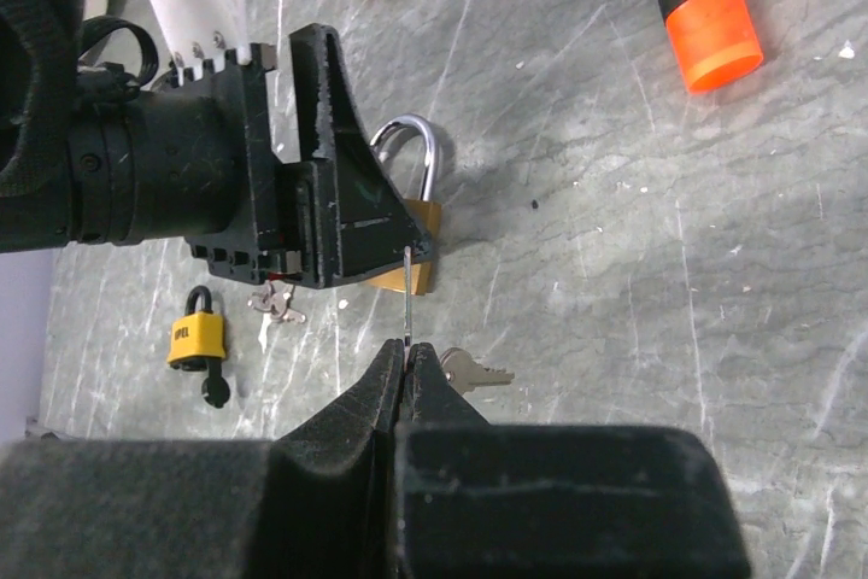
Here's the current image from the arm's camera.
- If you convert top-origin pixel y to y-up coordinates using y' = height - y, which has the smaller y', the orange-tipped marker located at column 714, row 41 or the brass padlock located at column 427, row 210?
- the brass padlock
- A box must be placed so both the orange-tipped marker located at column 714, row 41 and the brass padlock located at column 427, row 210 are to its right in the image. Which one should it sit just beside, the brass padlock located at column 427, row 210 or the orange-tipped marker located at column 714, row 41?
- the brass padlock
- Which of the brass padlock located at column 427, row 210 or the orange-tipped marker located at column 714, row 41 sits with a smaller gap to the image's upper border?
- the orange-tipped marker
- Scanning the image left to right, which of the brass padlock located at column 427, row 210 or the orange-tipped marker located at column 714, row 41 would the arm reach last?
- the orange-tipped marker
